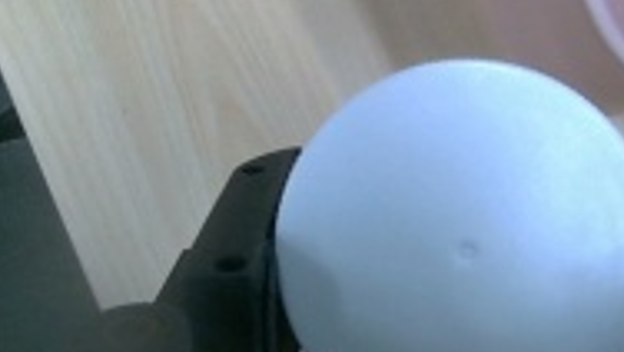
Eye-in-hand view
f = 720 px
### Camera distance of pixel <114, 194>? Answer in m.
Approx. 0.271 meters

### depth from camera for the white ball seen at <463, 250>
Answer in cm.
Approx. 7.9 centimeters

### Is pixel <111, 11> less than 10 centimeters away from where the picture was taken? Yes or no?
No

